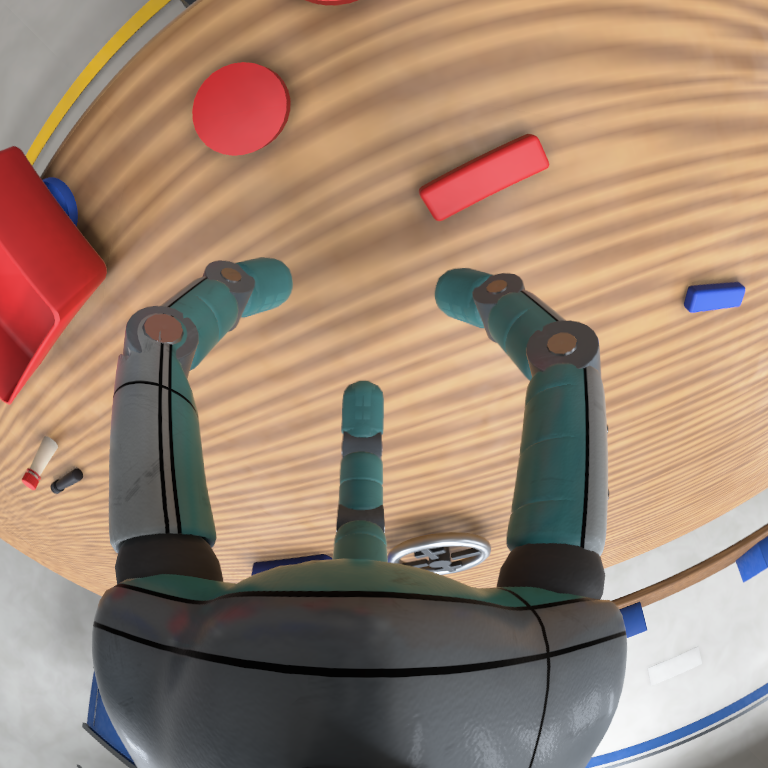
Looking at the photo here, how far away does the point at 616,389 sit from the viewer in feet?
0.80

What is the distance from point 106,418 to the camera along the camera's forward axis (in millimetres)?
260

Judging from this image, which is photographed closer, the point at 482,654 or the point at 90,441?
the point at 482,654

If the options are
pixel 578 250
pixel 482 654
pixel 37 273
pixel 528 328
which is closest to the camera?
pixel 482 654

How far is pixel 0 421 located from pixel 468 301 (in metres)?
0.53

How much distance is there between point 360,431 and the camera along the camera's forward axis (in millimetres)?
148

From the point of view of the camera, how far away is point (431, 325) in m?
0.21

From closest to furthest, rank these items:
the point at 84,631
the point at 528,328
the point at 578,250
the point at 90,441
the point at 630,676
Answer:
1. the point at 528,328
2. the point at 578,250
3. the point at 90,441
4. the point at 630,676
5. the point at 84,631

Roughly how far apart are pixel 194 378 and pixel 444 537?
0.28m

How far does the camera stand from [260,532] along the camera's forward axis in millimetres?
404

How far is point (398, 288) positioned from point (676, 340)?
21.6 centimetres

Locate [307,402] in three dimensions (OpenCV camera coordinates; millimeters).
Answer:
(-53, 13, 247)

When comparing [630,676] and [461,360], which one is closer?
[461,360]

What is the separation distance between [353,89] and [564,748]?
0.20 metres

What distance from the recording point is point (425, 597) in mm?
28

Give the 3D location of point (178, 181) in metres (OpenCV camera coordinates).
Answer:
(-0.102, -0.100, 0.140)

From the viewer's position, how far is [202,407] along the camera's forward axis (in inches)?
9.84

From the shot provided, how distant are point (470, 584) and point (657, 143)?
2.226 ft

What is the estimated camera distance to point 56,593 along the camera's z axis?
2.70 meters

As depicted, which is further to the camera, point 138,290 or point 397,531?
point 397,531

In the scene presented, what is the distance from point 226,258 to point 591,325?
0.22m

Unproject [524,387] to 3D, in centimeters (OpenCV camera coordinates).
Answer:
(9.8, 0.2, 24.1)

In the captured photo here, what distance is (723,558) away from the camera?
113.0 centimetres
